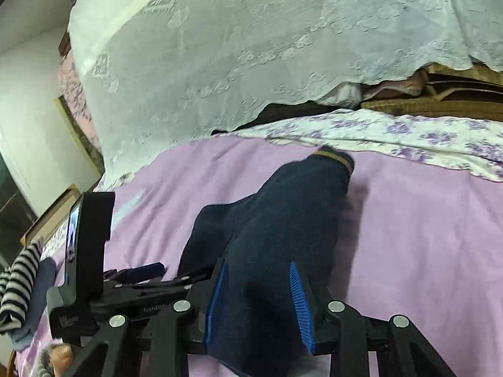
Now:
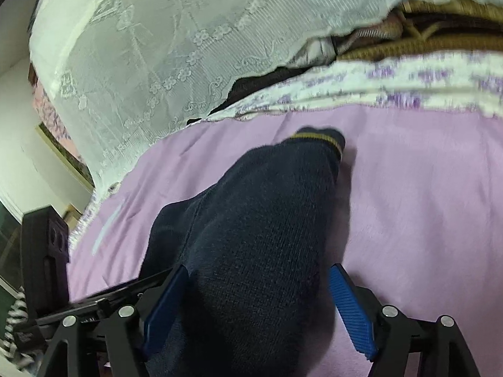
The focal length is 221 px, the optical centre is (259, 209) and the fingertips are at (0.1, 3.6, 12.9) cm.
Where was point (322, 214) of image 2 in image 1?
[335, 222]
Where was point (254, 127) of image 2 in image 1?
[287, 152]
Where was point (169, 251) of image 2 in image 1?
[210, 245]
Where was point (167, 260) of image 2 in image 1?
[207, 254]
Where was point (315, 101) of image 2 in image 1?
[342, 142]
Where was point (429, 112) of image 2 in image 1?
[431, 166]
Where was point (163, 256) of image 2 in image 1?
[205, 250]
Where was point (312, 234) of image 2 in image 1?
[328, 240]
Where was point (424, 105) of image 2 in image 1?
[427, 161]
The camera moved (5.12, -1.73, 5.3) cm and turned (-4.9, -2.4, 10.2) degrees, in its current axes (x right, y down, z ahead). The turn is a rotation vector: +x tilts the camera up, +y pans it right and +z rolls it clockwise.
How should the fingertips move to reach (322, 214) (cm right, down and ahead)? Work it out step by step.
Same point in image 1: (335, 222)
Lens distortion: too large to triangulate
Depth ≈ 13.2 cm
Right of the camera = (x - centre x) * depth / focal length = (322 - 259) * 13.2 / 221 = 3.8 cm
Down from the camera = (y - centre y) * depth / focal length = (214 - 209) * 13.2 / 221 = 0.3 cm
Offset = (right, down, depth) - fingertips = (3.8, 0.3, 13.2) - (0.1, 3.6, 12.9) = (3.7, -3.3, 0.3) cm
Is that point where the fingertips would close? no
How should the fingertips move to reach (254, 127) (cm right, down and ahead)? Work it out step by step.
Same point in image 1: (287, 152)
Lens distortion: small
With the camera's turn undone = (287, 152) rotated by (4.9, 2.4, -10.2) degrees = (285, 126)
Disparity in x = 285 - 254 = 31 px
Pixels from centre = 285 - 259 = 26 px
Depth = (focal length * move right - pixels from centre * move ahead) / disparity = (221 * 5.12 - 26 * 5.3) / 31 = (1131.52 - 137.8) / 31 = 993.72 / 31 = 32.1 cm
Right of the camera ≈ -0.8 cm
Down from the camera ≈ -12.5 cm
Offset = (right, down, depth) - fingertips = (-0.8, -12.5, 32.1) - (0.1, 3.6, 12.9) = (-0.9, -16.1, 19.2) cm
Is that point where the fingertips would close? no
